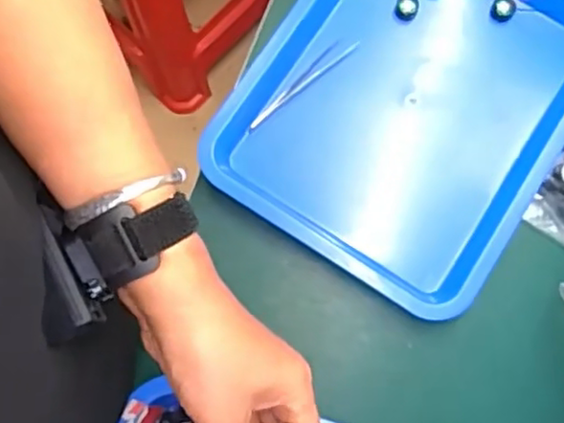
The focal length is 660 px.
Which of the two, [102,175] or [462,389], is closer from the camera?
[102,175]

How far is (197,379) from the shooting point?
0.323m

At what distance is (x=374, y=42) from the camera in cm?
59.2

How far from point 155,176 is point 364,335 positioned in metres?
0.286

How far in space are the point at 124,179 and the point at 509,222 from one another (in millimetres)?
361

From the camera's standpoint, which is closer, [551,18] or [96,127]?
[96,127]

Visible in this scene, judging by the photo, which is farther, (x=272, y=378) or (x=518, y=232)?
(x=518, y=232)

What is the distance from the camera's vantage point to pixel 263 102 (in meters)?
0.582

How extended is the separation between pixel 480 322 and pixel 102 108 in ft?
1.202

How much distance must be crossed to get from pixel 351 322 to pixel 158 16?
0.700 meters

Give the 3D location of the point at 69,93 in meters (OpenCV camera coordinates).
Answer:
(-0.095, -0.053, 0.296)

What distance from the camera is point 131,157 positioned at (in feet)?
1.021

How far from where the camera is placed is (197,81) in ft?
4.323

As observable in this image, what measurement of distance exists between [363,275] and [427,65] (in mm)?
206

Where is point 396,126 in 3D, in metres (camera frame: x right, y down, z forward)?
(0.103, -0.076, 0.584)

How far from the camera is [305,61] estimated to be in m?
0.587

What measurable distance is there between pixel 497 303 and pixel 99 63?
1.253 feet

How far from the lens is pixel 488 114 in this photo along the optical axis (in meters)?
0.587

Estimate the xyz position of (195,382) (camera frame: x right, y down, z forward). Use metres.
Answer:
(-0.042, 0.083, 0.324)

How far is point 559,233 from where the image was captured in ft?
1.835

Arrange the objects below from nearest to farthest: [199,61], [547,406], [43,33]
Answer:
[43,33] < [547,406] < [199,61]

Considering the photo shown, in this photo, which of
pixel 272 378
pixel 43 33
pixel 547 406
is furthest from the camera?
pixel 547 406

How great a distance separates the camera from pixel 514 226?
554 mm
